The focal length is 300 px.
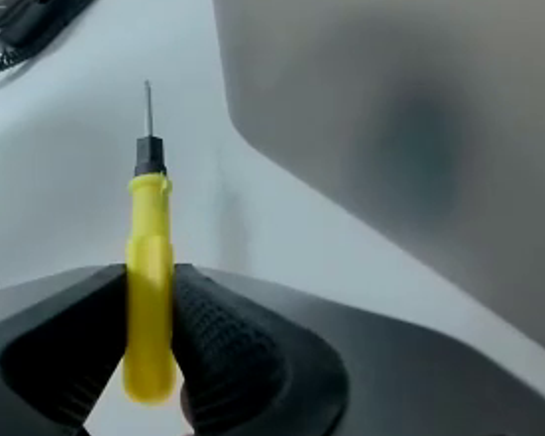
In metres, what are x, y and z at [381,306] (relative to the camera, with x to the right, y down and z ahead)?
(0.053, 0.043, 0.156)

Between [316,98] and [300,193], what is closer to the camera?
[316,98]

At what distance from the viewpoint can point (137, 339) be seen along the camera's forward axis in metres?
0.107

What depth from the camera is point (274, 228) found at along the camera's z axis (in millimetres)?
167

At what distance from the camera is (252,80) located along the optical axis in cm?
13.2

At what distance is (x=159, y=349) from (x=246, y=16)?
5.25 inches

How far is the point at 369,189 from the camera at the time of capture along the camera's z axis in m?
0.147

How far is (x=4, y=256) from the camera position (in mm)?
137

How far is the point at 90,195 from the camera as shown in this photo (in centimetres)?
16.1

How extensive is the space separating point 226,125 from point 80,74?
14.7 cm

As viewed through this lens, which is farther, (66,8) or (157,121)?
(66,8)

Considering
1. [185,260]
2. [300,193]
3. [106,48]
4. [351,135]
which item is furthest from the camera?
[106,48]

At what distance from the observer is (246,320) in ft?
0.273

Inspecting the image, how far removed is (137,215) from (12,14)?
26.8 centimetres

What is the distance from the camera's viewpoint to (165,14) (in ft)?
0.792

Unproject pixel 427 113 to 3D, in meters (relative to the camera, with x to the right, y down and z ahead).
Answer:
(0.052, -0.030, 0.098)

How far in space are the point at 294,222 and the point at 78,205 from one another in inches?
4.94

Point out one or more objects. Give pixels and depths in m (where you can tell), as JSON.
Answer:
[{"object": "yellow-handled screwdriver", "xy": [145, 246], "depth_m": 0.109}, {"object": "grey translucent box", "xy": [468, 4]}]
